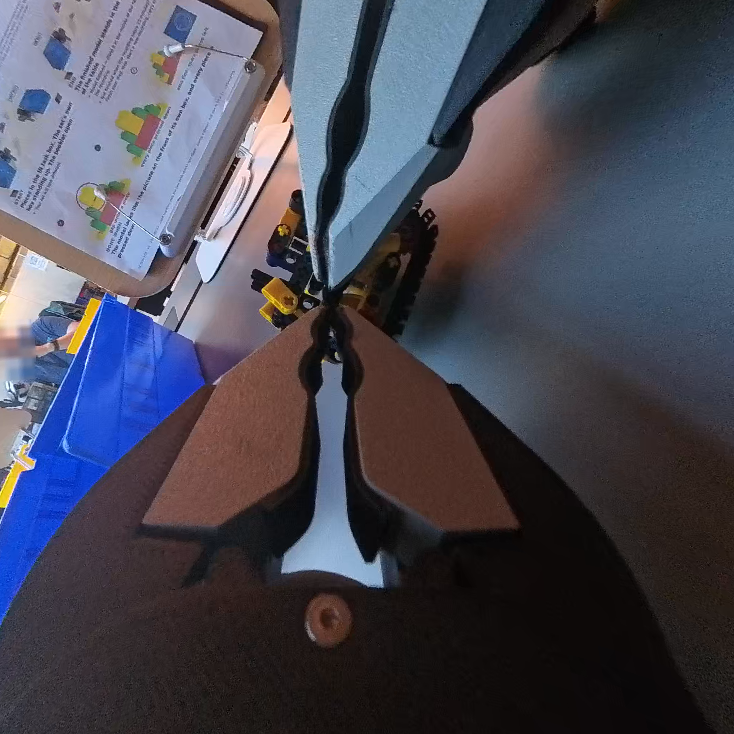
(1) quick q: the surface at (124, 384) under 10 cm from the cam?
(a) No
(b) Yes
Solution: (a)
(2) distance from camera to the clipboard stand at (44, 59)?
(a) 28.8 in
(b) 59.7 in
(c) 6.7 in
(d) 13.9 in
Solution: (d)
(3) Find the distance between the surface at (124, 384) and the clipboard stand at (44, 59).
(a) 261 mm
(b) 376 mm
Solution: (b)
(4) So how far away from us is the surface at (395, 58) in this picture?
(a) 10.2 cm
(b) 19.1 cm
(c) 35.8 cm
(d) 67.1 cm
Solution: (a)
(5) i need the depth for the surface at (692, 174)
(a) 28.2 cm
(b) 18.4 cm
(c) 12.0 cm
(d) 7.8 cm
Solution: (c)
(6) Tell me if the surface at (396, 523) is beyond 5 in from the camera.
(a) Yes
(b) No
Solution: (b)
